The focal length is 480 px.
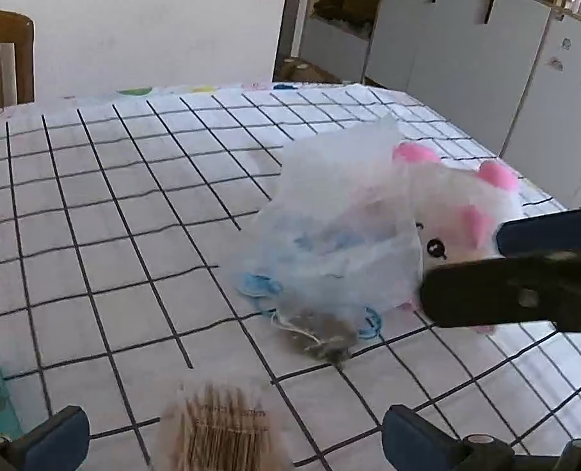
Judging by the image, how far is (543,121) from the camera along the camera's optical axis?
1893 mm

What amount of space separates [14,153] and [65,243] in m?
0.15

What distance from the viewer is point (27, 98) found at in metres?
0.89

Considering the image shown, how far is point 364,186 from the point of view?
1.097 feet

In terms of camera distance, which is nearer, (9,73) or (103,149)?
(103,149)

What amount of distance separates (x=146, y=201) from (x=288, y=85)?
33.6 centimetres

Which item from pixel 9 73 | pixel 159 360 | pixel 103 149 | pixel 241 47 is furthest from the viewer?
pixel 241 47

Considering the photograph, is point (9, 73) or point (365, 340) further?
point (9, 73)

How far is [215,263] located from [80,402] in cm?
13.1

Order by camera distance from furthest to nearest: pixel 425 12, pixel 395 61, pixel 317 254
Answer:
pixel 395 61, pixel 425 12, pixel 317 254

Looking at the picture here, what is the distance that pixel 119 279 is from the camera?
0.28 metres

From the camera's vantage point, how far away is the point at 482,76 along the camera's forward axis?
2.10m

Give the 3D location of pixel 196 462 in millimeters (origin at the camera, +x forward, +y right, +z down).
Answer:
(178, -37, 93)

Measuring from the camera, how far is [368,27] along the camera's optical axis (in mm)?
2671

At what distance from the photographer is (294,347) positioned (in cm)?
26.6

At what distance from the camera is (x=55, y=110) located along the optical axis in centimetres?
45.7

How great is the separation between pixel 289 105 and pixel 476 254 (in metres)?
0.34

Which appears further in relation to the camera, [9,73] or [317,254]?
[9,73]

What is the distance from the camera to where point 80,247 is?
0.986 feet

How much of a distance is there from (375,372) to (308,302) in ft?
0.19

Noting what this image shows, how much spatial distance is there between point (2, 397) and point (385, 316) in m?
0.23

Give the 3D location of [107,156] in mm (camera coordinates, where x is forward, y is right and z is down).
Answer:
(397, -158, -73)

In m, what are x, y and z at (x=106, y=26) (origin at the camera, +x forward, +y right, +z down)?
(1.063, -0.442, -0.542)
